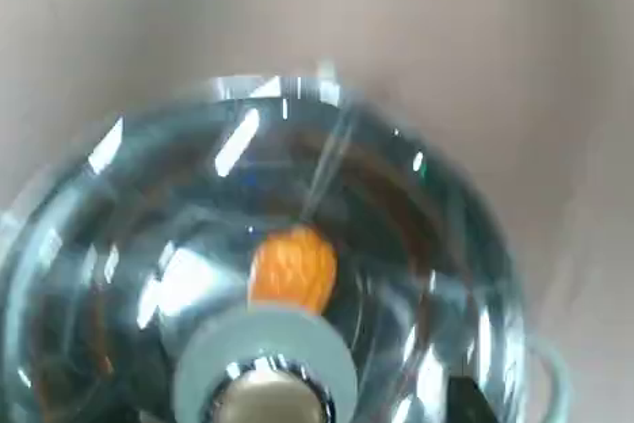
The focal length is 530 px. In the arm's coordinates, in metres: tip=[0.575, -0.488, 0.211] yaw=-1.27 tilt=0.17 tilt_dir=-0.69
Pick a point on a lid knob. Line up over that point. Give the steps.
Lid knob: at (266, 420)
Going straight down, the gripper lands at: (291, 365)
Error right in the image ≈ -0.008 m
Error up in the image ≈ -0.016 m
Image right, in the arm's axes = (cos(yaw), sin(yaw)) = (cos(-1.27), sin(-1.27)) = (0.296, -0.955)
Image up, in the arm's axes = (-sin(yaw), cos(yaw)) = (0.955, 0.296)
Move = error right · image right + error up · image up = -0.008 · (0.296, -0.955) + (-0.016) · (0.955, 0.296) = (-0.018, 0.003) m
Goal = tip + move = (0.575, -0.488) + (-0.018, 0.003) = (0.557, -0.485) m
Length of the move = √((-0.018)² + 0.003²) = 0.018 m
Already lined up (within 0.02 m)? 0.018 < 0.02, so yes
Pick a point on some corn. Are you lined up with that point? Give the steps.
Corn: at (289, 266)
Going straight down, the gripper lands at: (291, 365)
Error right in the image ≈ 0.005 m
Error up in the image ≈ 0.019 m
Image right, in the arm's axes = (cos(yaw), sin(yaw)) = (cos(-1.27), sin(-1.27)) = (0.296, -0.955)
Image up, in the arm's axes = (-sin(yaw), cos(yaw)) = (0.955, 0.296)
Move = error right · image right + error up · image up = 0.005 · (0.296, -0.955) + 0.019 · (0.955, 0.296) = (0.020, 0.001) m
Goal = tip + move = (0.575, -0.488) + (0.020, 0.001) = (0.595, -0.487) m
Length of the move = √(0.020² + 0.001²) = 0.02002 m
Lined up (within 0.02 m)? 0.02002 ≥ 0.02, so no
